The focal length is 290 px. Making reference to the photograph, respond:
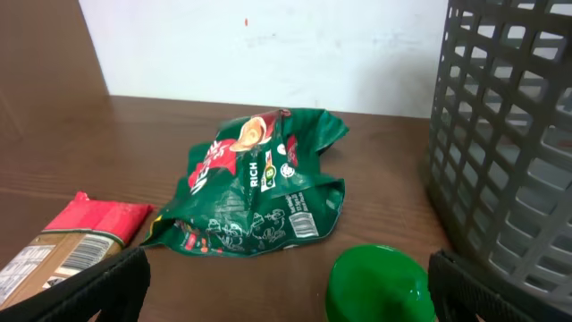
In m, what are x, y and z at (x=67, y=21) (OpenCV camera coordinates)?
(-0.439, -0.280, 0.571)

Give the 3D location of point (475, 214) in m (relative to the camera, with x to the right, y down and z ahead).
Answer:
(0.164, 0.046, 0.251)

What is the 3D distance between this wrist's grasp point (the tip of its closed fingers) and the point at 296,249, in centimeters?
22.2

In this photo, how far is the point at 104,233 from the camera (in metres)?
0.290

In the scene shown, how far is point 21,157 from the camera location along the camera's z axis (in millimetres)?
461

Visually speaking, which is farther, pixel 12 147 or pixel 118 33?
pixel 118 33

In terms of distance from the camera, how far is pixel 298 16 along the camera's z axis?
529 mm

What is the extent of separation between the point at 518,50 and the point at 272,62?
45.6 centimetres

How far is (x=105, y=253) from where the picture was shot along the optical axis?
277mm

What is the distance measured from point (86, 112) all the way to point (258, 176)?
21.22 inches

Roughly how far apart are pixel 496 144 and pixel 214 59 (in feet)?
1.764

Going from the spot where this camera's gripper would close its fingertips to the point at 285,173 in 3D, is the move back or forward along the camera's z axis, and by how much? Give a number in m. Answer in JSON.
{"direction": "forward", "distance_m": 0.180}

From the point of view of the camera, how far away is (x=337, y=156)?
46.6 centimetres

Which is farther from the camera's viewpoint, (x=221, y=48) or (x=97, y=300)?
(x=221, y=48)

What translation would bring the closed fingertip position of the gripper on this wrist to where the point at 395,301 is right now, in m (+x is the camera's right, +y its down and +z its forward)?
(0.066, 0.051, 0.079)

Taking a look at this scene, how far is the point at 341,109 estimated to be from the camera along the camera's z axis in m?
0.612

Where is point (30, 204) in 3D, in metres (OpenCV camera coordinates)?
(-0.330, 0.055, 0.368)

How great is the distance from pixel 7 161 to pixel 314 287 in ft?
1.692

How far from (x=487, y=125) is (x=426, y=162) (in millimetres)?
227

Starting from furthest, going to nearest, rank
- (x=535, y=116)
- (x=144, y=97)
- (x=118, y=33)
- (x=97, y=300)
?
(x=144, y=97) > (x=118, y=33) > (x=535, y=116) > (x=97, y=300)

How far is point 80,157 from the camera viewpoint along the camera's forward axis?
461mm

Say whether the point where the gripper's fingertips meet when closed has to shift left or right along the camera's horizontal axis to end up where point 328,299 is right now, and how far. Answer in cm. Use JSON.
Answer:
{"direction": "right", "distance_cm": 2.7}

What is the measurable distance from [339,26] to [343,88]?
0.118 meters

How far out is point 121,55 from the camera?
639 millimetres

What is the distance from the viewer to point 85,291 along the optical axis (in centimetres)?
7.0

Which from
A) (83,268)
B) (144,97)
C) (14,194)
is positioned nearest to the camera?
(83,268)

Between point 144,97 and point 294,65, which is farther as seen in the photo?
point 144,97
